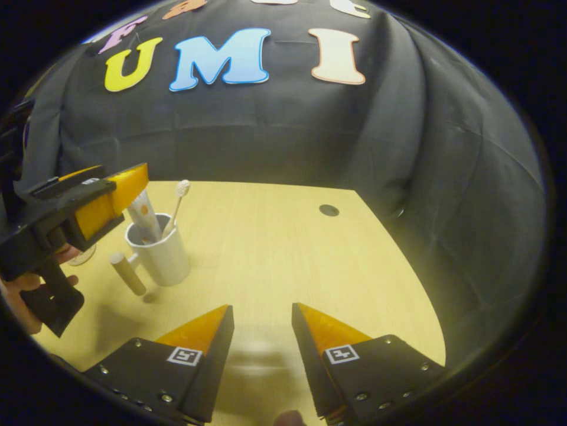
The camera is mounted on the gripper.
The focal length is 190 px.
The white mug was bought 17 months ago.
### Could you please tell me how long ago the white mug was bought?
The white mug was bought 17 months ago.

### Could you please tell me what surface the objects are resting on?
They are resting on a light wooden table.

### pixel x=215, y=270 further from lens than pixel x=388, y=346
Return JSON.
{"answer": true}

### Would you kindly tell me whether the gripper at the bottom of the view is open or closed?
It is open.

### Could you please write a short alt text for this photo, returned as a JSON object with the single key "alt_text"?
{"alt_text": "Fisheye view of a white mug holding a toothbrush and a tube, with grippers around it and colourful letters on a dark cloth behind."}

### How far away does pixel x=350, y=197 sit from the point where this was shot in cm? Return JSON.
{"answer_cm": 59}

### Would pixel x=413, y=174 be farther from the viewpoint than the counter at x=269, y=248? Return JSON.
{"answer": true}

